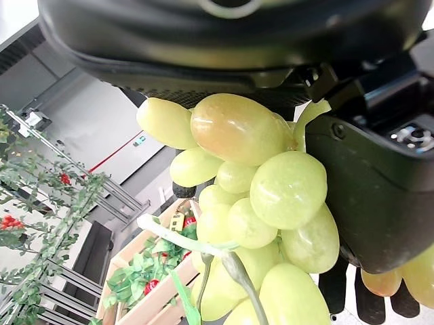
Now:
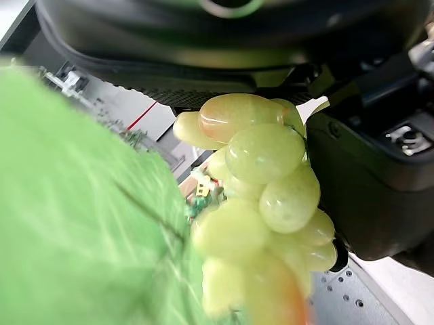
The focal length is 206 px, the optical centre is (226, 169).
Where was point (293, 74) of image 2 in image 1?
on the gripper
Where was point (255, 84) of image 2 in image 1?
on the gripper
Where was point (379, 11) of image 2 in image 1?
on the gripper
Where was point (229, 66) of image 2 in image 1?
on the gripper
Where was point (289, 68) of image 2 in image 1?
on the gripper
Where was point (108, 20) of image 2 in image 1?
on the gripper
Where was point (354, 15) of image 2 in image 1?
on the gripper
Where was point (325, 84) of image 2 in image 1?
on the gripper
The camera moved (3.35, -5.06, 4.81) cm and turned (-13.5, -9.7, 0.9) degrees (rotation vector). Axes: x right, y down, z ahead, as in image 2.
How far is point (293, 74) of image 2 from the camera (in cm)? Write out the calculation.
Match in image 1: it moves with the camera, so can't triangulate
Depth by eye ≈ 6.8 cm
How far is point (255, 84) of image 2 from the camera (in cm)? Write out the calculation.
Match in image 1: it moves with the camera, so can't triangulate
Depth by eye ≈ 6.9 cm
